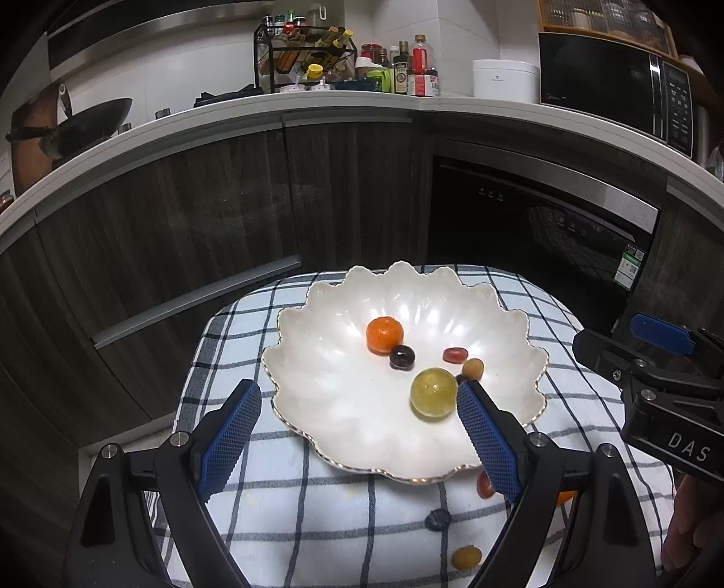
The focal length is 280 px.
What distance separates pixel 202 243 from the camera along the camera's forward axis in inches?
20.15

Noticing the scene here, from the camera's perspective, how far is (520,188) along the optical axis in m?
0.492

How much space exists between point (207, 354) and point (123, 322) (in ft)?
1.214

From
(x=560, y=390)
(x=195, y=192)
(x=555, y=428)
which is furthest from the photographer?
(x=195, y=192)

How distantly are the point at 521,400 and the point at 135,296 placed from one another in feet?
2.297

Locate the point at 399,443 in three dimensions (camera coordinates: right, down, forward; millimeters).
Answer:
(39, 125, 235)

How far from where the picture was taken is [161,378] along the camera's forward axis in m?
0.592

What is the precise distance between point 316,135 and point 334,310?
424 millimetres

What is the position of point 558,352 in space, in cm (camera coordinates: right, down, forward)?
(27.7, 6.0, 30.7)

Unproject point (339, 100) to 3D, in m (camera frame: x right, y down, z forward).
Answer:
(-0.040, -0.449, 0.476)

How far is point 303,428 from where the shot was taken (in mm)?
203

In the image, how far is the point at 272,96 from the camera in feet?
1.320

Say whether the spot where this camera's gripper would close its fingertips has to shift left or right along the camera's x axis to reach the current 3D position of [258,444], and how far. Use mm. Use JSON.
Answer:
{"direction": "left", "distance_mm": 98}

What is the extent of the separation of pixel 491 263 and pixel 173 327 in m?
0.803

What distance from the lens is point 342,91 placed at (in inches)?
18.30

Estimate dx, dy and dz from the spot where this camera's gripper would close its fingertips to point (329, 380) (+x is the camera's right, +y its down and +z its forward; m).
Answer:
(-0.031, 0.044, 0.167)

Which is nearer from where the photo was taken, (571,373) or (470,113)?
(571,373)

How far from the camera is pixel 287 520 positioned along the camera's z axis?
17.9 centimetres

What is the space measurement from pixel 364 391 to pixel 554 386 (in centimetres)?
23.4

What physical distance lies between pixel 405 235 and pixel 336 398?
0.651 metres

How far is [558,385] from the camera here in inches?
10.53

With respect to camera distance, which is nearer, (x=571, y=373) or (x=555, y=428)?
(x=555, y=428)

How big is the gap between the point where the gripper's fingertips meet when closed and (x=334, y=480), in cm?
14.6

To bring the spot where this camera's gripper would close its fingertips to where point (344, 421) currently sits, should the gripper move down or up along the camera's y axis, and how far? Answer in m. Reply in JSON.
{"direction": "down", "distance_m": 0.075}

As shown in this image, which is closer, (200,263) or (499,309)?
(499,309)

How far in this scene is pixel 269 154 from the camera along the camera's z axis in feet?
1.612

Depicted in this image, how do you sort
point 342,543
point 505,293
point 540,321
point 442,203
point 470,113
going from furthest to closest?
point 442,203 > point 470,113 > point 505,293 > point 540,321 > point 342,543
